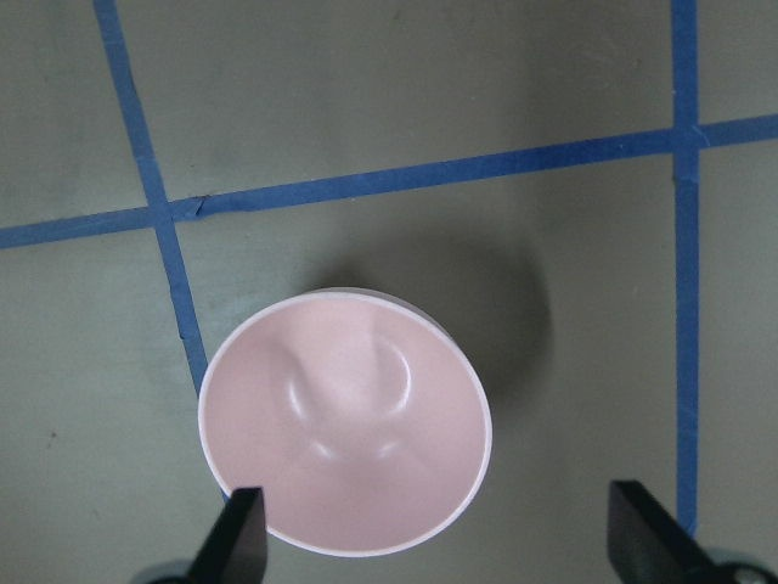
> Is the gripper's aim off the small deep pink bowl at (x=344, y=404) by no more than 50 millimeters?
Yes
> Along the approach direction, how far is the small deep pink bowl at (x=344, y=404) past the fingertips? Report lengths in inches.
Approximately 4.6 inches
